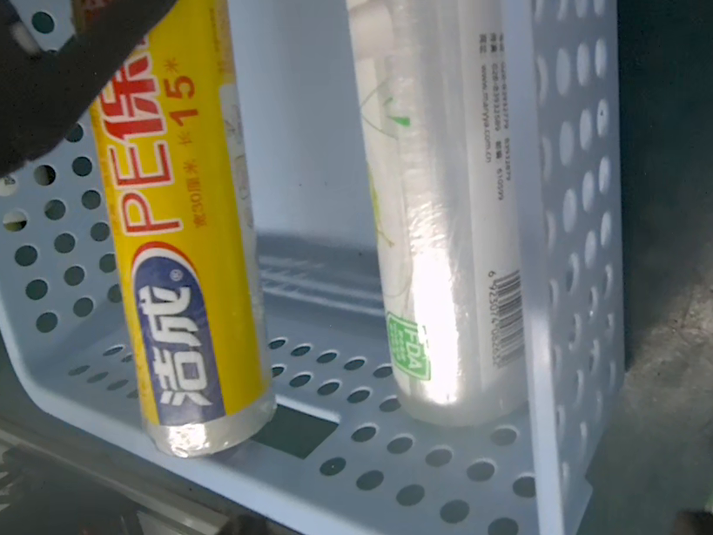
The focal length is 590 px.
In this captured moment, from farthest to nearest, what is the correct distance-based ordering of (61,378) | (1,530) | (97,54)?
(1,530), (61,378), (97,54)

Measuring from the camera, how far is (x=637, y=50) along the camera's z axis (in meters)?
0.16

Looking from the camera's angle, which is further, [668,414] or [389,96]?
[668,414]

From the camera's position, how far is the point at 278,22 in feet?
0.77

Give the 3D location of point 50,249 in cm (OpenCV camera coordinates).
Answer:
(-13.3, -0.9, 28.8)

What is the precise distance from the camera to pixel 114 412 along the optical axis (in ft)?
0.78

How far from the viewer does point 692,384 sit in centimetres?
17.8

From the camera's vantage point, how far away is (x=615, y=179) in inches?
6.41

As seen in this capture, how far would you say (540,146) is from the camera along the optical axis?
105mm

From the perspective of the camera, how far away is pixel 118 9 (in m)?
0.14

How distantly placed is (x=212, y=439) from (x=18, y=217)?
0.507ft

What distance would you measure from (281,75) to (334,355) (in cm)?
10.8

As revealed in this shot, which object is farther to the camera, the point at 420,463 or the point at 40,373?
the point at 40,373

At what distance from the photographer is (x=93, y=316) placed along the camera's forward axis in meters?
0.30

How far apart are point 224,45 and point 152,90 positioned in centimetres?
2.4

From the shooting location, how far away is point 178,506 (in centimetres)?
43.7

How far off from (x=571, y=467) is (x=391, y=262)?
0.07 meters

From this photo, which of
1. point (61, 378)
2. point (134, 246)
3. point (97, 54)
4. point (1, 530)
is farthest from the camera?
point (1, 530)

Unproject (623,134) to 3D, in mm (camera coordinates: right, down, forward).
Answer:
(82, -38, 166)

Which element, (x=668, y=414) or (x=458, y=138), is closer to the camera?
(x=458, y=138)

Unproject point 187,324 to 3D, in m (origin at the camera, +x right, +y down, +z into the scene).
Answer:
(-0.046, 0.015, 0.180)

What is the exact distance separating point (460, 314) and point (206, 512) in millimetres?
316

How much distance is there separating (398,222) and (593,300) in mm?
57
